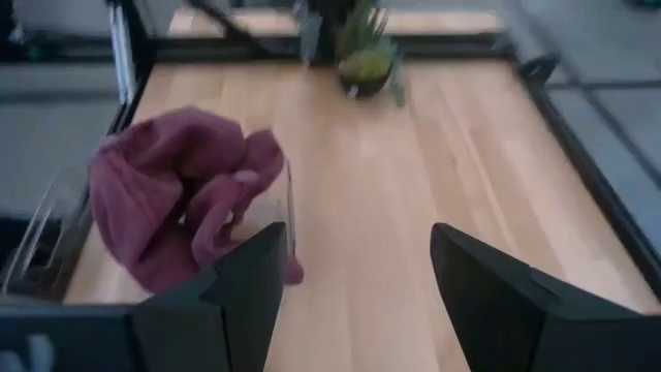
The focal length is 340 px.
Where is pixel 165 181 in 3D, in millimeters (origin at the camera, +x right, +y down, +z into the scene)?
(-133, -5, 271)

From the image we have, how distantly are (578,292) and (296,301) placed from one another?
0.360 m

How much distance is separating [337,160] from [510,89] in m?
0.389

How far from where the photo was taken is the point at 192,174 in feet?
0.974

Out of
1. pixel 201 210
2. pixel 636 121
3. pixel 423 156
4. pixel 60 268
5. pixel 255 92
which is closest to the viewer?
pixel 201 210

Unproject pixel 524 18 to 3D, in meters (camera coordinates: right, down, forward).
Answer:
(1.518, -1.323, 2.602)

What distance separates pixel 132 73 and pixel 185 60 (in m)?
0.103

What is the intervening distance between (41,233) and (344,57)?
1.629 ft

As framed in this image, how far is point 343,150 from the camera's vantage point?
53.3 cm

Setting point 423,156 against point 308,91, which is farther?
point 308,91

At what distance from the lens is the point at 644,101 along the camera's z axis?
2055mm

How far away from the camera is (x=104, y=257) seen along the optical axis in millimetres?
414

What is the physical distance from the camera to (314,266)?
419 millimetres

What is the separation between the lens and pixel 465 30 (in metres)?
0.762

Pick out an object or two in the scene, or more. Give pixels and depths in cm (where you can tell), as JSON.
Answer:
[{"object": "clear bin", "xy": [287, 207]}, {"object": "crumpled red cap", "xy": [182, 196]}, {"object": "small green plant", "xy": [368, 57], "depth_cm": 56.1}]

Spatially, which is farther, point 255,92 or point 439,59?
point 439,59

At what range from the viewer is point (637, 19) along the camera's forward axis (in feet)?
8.666

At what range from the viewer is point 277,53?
0.656 m
